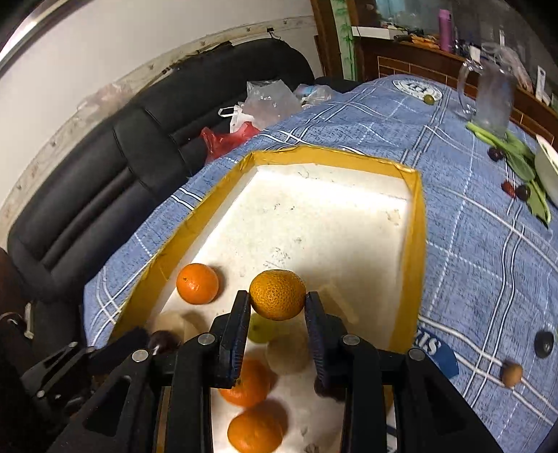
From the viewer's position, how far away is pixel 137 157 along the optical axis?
702mm

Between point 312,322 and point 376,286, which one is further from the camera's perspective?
point 376,286

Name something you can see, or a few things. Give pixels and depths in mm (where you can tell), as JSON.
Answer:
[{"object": "orange", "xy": [277, 293], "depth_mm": 109}, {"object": "glass pitcher", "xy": [493, 95]}]

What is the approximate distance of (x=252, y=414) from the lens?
0.100 metres

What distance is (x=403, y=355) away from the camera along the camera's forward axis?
6.6 cm

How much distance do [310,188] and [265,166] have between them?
62 millimetres

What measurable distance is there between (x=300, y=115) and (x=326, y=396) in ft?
1.195

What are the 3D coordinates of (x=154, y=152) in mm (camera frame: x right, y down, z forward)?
(-481, -295, 730)

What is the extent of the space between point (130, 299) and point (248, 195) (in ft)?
0.534

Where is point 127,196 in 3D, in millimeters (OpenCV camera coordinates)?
(-589, -127, 714)

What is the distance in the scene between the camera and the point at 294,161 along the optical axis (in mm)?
230

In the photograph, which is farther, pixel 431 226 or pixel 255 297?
pixel 431 226

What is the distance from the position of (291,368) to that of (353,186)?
174 mm

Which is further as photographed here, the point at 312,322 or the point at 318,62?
the point at 318,62

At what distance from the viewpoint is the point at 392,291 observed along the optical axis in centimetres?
15.2

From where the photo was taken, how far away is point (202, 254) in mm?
207

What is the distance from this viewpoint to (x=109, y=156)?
2.094 ft

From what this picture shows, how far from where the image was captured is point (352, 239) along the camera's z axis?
0.617 feet
